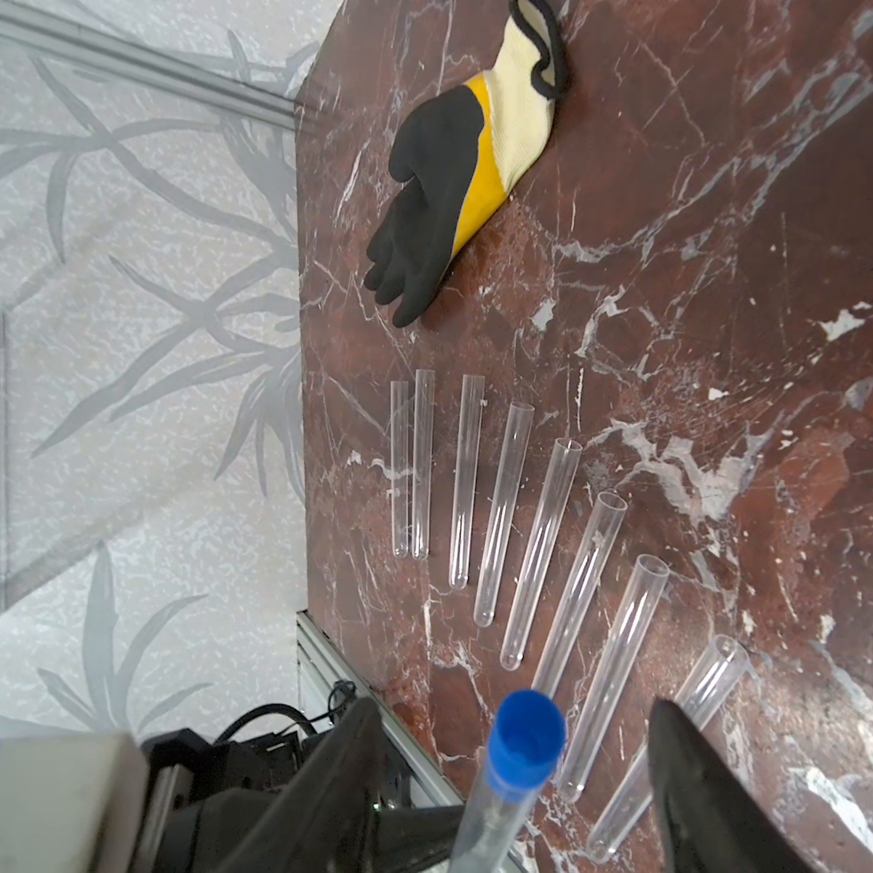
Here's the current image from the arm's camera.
Any idea how wide the blue stopper at (x=529, y=725) is? In millimeters, please. Use a full sentence.
Answer:
The breadth of the blue stopper at (x=529, y=725) is about 15 mm.
Depth estimate for the blue stopper at (x=529, y=725), please. In millimeters, please. Use a full sentence.
Answer:
Looking through the camera, the blue stopper at (x=529, y=725) is about 105 mm away.
